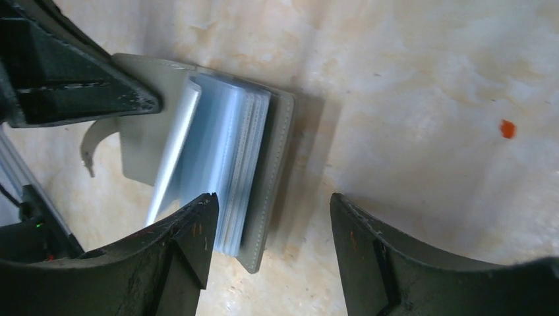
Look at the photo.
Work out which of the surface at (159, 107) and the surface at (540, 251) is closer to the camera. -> The surface at (540, 251)
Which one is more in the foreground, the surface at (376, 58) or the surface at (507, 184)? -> The surface at (507, 184)
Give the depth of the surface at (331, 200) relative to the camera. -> 15.0 cm
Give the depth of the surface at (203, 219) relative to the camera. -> 12.0 cm
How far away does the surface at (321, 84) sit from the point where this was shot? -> 14.9 cm
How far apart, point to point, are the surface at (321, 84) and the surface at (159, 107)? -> 12.5 cm
